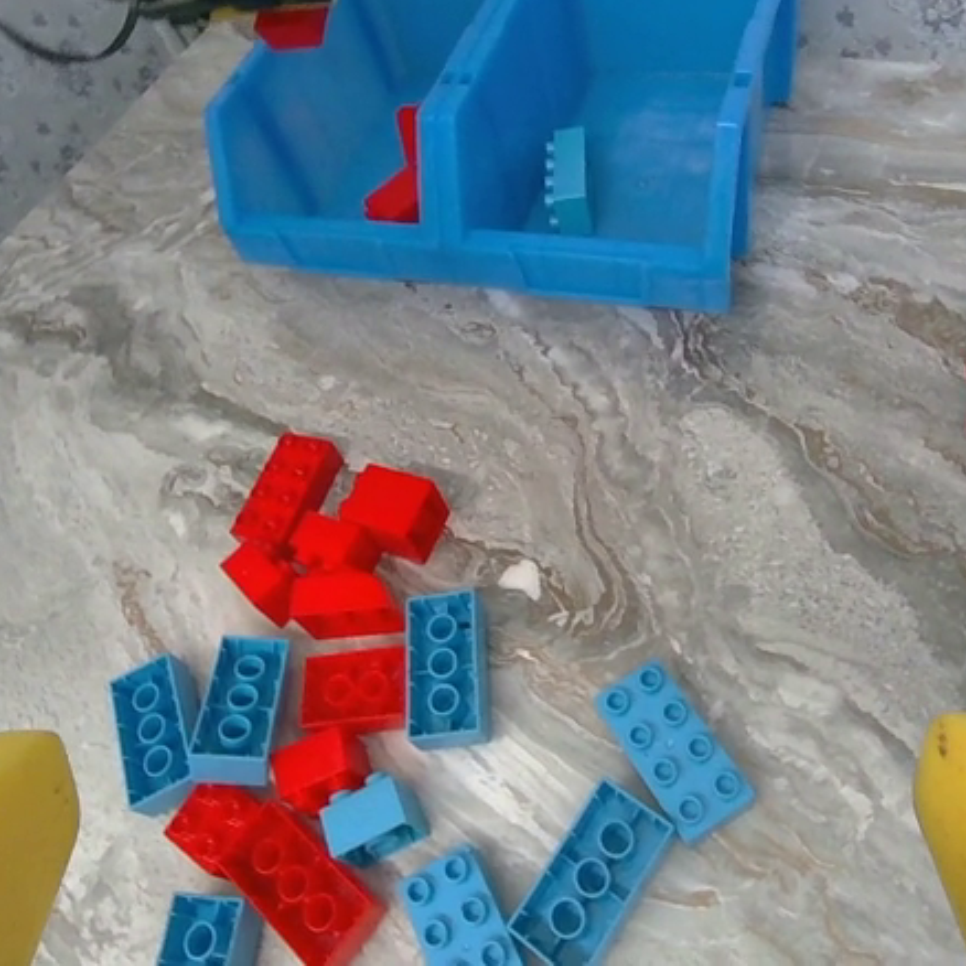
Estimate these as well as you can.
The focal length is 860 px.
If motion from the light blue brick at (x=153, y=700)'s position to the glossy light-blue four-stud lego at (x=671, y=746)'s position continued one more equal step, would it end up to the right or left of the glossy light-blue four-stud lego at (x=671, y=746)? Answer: right
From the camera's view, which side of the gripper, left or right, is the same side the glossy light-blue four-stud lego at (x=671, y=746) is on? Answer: right
